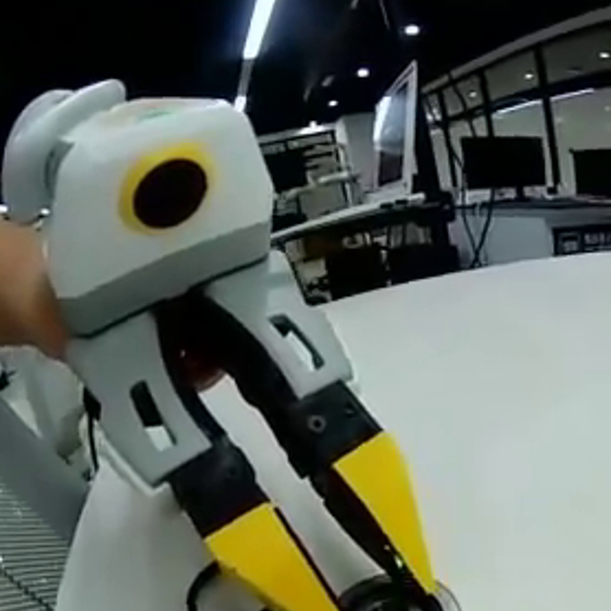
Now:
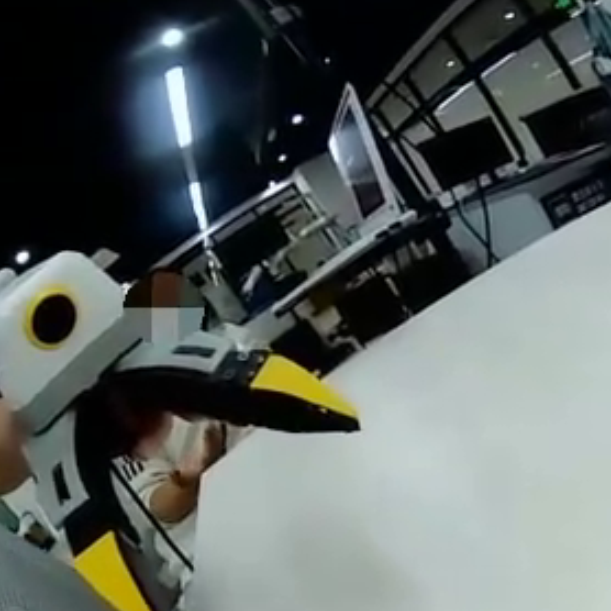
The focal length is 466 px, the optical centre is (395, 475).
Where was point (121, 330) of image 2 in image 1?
moved
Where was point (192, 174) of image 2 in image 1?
[242, 87]
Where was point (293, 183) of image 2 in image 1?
[333, 130]
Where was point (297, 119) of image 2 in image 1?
[363, 73]
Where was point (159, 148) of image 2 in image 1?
[226, 51]
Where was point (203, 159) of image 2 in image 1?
[258, 77]
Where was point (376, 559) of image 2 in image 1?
[265, 468]
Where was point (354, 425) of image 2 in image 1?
moved
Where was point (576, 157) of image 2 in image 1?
[605, 204]
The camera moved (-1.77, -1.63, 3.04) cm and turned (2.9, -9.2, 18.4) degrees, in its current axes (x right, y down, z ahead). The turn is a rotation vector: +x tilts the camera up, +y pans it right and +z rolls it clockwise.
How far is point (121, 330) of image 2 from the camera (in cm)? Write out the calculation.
In image 1: it moved, so can't triangulate
Estimated depth ≈ 18.9 cm
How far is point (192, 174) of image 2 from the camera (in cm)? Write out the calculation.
In image 1: (242, 87)
Lens distortion: too large to triangulate
Estimated depth ≈ 338.3 cm
